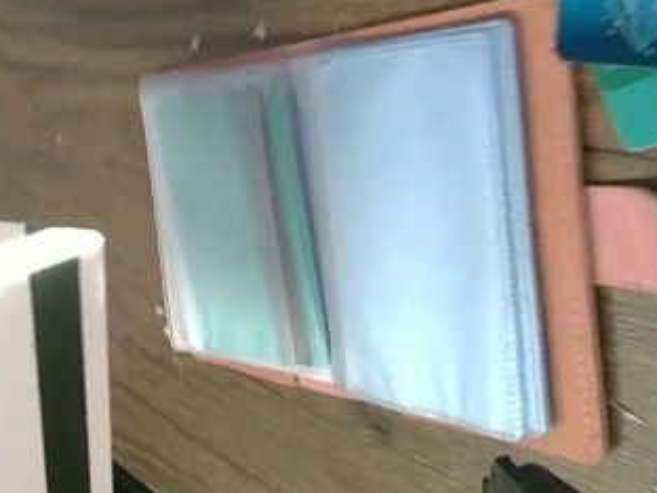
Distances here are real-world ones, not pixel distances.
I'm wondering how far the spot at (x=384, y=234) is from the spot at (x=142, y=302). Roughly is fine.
6 in
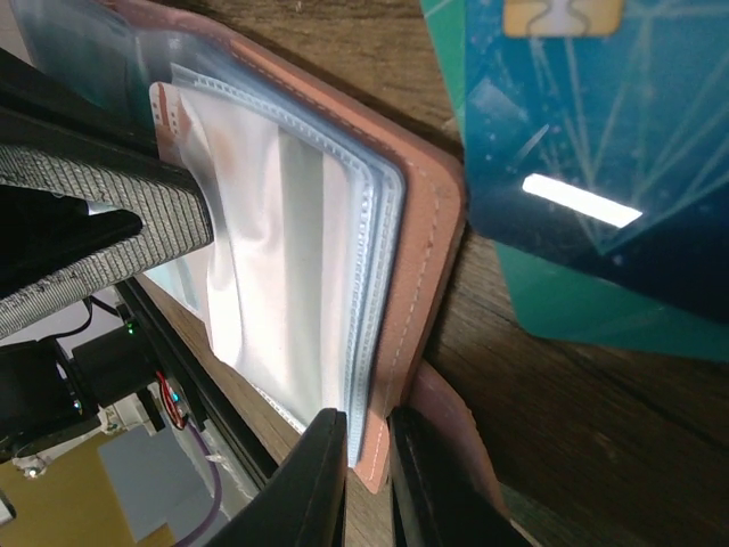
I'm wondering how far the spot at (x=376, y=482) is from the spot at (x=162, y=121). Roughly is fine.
4 in
